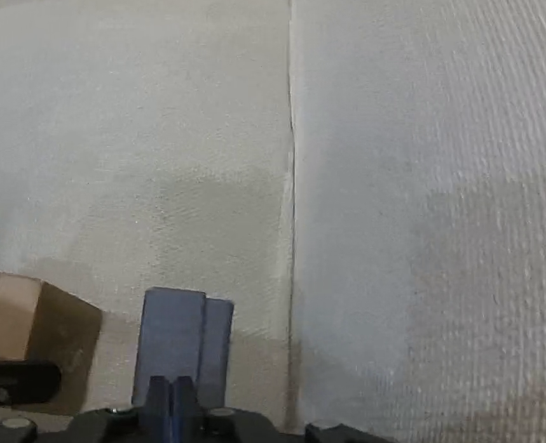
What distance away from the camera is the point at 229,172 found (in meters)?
0.283

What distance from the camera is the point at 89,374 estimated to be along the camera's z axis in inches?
9.17

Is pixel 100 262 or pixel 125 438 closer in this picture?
pixel 125 438

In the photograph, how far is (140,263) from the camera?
0.259 m

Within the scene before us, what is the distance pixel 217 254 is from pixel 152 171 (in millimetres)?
69

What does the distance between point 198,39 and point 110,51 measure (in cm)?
6.7

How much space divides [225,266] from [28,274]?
0.120m

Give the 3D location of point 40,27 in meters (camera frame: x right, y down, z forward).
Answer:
(-0.189, -0.174, 0.349)

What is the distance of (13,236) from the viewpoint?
26.7 centimetres

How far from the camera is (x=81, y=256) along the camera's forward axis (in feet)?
0.857

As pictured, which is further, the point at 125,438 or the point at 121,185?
the point at 121,185

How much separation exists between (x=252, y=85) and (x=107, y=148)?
10.5 centimetres

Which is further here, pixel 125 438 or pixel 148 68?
pixel 148 68

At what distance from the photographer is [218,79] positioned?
12.37 inches

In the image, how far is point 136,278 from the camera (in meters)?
0.256

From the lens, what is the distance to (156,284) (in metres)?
0.254

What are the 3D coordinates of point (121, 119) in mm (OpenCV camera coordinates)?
(-99, -70, 302)
